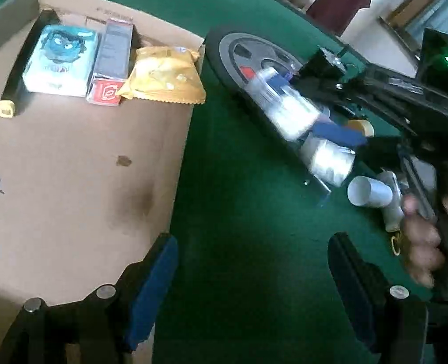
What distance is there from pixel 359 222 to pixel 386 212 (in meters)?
0.055

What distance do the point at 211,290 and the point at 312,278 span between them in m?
0.091

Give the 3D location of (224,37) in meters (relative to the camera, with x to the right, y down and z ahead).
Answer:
(-0.003, -0.193, 0.329)

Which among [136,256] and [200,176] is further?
[200,176]

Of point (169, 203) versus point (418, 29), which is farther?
point (418, 29)

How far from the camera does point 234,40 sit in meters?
0.338

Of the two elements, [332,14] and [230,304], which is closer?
[230,304]

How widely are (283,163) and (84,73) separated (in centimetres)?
19.4

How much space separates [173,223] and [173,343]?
0.254ft

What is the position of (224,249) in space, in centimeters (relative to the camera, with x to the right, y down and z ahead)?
(0.0, 4.7, 18.5)

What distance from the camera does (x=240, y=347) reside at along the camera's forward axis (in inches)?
6.03

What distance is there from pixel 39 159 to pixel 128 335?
13.2cm

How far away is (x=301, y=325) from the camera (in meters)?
0.181

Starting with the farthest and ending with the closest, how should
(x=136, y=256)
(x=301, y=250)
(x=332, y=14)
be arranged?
(x=332, y=14)
(x=301, y=250)
(x=136, y=256)

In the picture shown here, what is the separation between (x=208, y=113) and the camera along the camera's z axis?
0.243 meters

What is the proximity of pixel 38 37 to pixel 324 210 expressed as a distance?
307 mm

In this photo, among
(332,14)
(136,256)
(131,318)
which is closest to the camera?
(131,318)

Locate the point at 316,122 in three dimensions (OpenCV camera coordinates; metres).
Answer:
(0.096, -0.061, 0.266)

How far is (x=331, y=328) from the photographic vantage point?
191 millimetres

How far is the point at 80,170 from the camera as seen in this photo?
0.158 metres

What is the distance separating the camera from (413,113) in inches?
5.82

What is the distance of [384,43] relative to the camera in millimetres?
1513

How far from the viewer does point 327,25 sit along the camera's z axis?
42.37 inches
